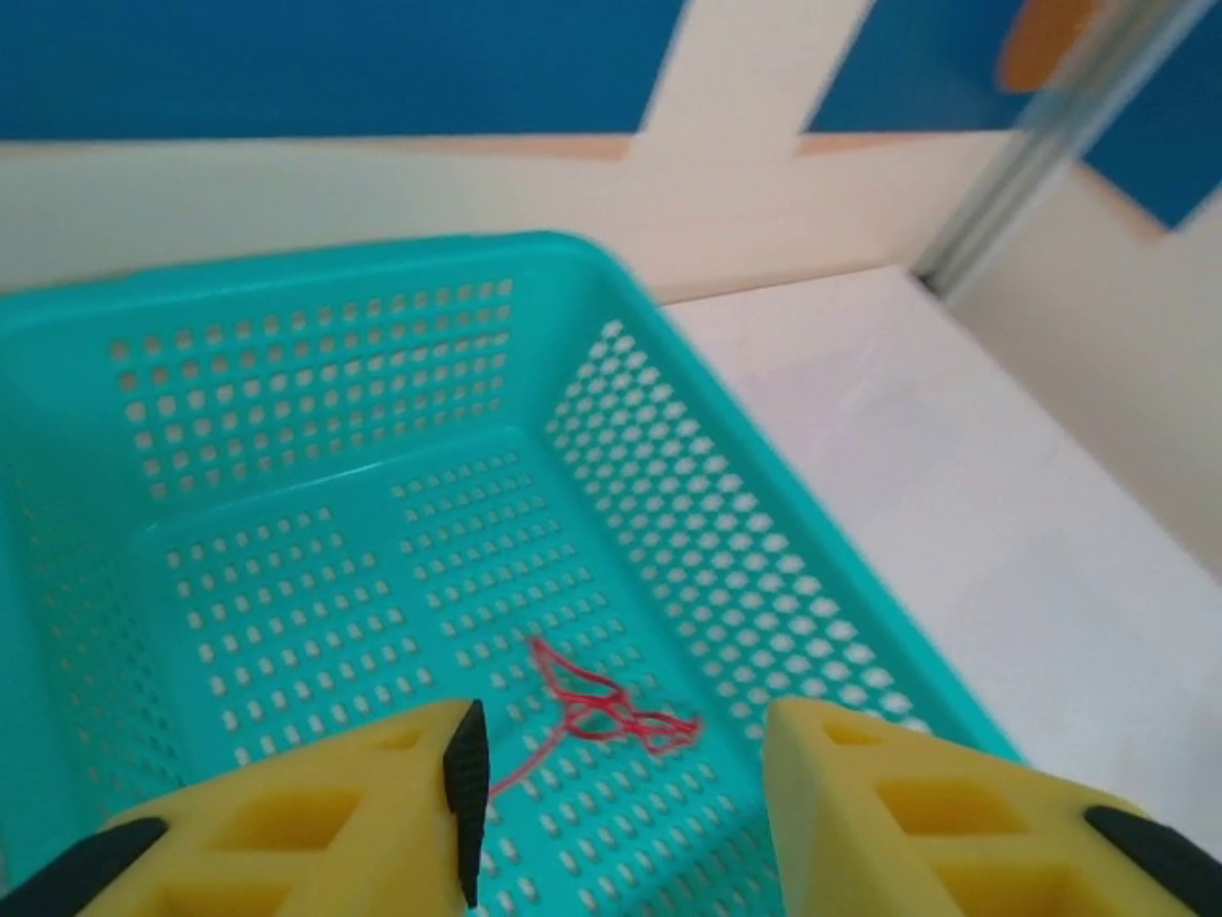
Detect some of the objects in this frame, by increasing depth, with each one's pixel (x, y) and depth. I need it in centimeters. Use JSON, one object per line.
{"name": "red string", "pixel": [657, 732], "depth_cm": 32.5}
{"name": "teal plastic basket", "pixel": [254, 509], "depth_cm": 33.2}

